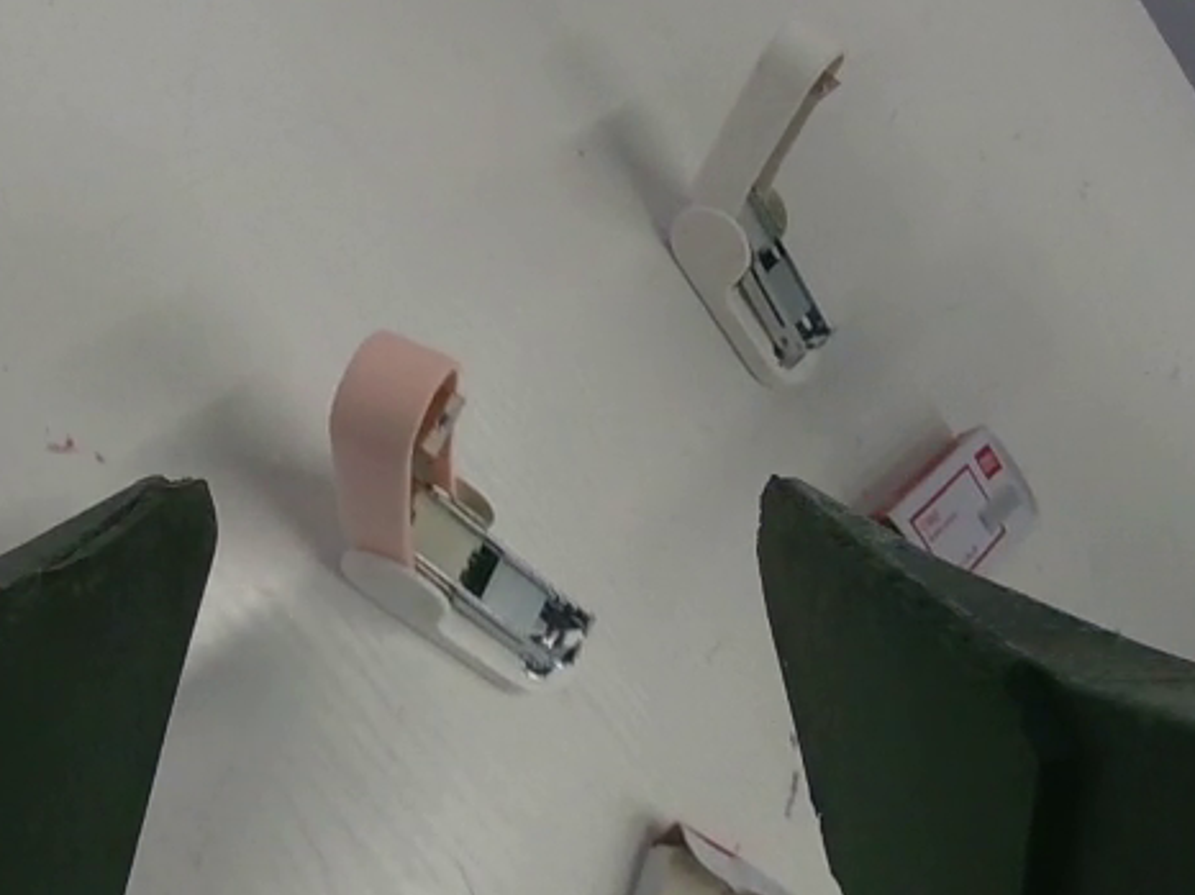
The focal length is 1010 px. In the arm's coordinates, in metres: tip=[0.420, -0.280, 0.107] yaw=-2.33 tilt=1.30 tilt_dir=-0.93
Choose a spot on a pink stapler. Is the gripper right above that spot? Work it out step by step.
Pink stapler: at (426, 557)
Where the gripper would land: (280, 589)
Error right in the image ≈ 0.025 m
Error up in the image ≈ 0.006 m
Image right, in the arm's axes = (cos(yaw), sin(yaw)) = (cos(-2.33), sin(-2.33)) = (-0.688, -0.725)
Image up, in the arm's axes = (-sin(yaw), cos(yaw)) = (0.725, -0.688)
Move = error right · image right + error up · image up = 0.025 · (-0.688, -0.725) + 0.006 · (0.725, -0.688) = (-0.013, -0.022) m
Target = tip + move = (0.420, -0.280) + (-0.013, -0.022) = (0.407, -0.302) m
Distance to move = √((-0.013)² + (-0.022)²) = 0.026 m
Lined up (within 0.02 m)? 0.026 ≥ 0.02, so no
